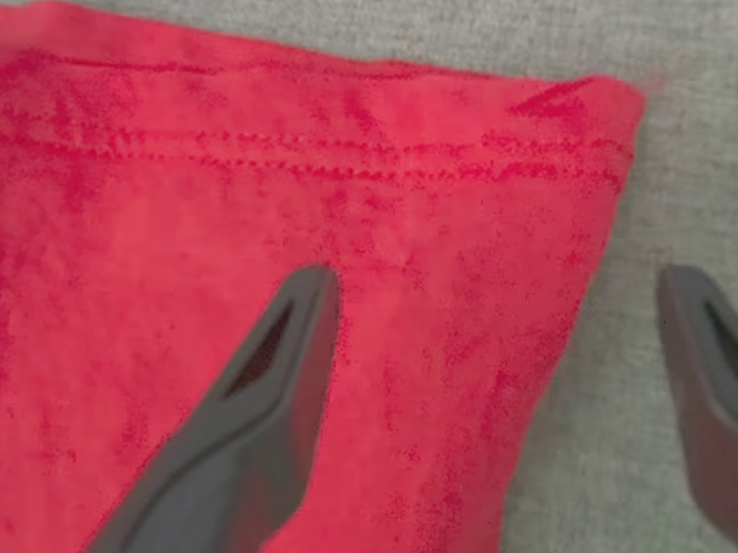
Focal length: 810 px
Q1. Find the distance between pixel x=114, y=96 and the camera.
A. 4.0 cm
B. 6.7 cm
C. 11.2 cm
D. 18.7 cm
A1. D

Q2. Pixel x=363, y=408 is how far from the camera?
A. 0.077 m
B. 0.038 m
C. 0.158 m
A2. C

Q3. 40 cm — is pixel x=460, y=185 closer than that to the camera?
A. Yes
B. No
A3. A

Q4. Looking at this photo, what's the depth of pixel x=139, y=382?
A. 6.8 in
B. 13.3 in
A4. A

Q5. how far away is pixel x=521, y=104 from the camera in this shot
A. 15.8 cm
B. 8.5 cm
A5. A

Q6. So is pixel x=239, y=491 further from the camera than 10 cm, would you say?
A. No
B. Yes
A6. A

